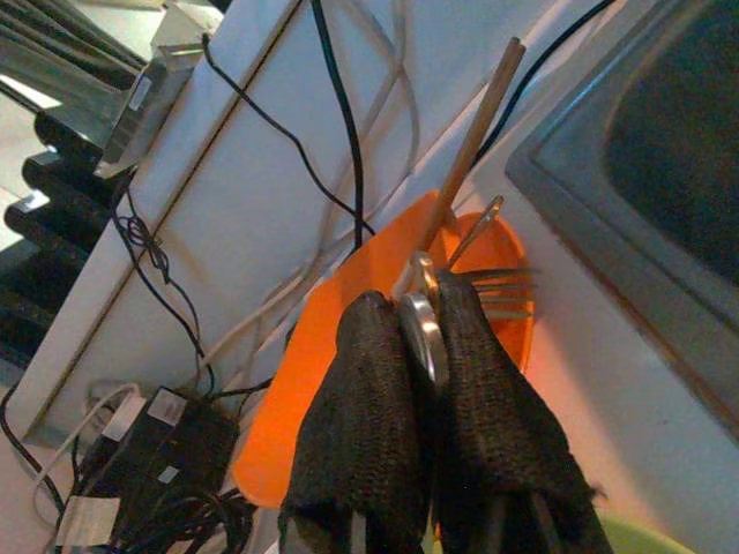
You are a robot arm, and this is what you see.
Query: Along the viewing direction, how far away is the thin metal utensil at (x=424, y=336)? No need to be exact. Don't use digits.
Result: seven centimetres
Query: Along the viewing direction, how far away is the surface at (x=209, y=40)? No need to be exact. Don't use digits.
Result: thirty-six centimetres
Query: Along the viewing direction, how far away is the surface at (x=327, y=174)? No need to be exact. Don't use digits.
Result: forty-one centimetres
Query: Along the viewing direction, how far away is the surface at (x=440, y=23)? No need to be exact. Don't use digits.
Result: thirty-six centimetres
